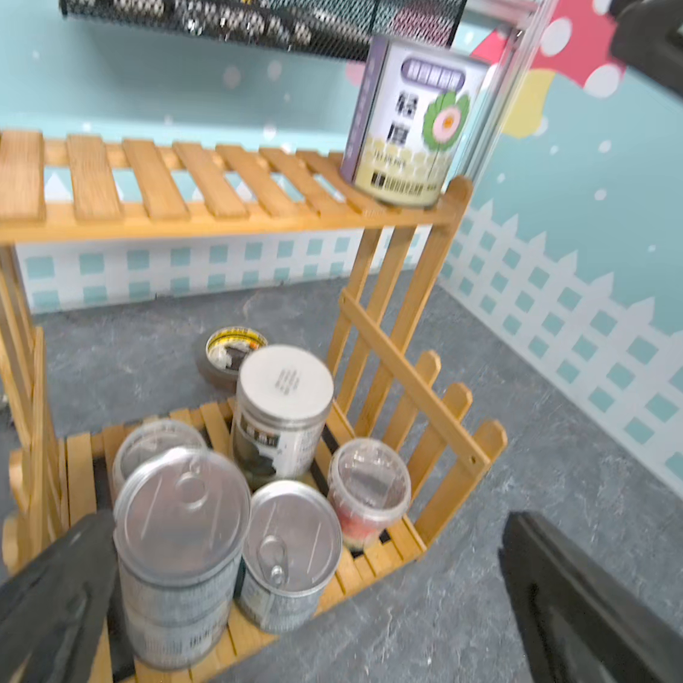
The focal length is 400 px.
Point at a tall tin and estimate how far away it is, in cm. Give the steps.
Position in the image: (420, 83)
Opposite edges: (356, 104), (459, 140)
Span in pixels = √((459 − 356)² + (140 − 104)²) = 109 px
Physical span ≈ 6.7 cm
Distance from the camera = focal length × physical span / span in pixels = 400 × 6.7 / 109 = 24.6 cm
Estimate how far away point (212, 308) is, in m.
0.605
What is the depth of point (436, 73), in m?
0.224
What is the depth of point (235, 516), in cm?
23.3
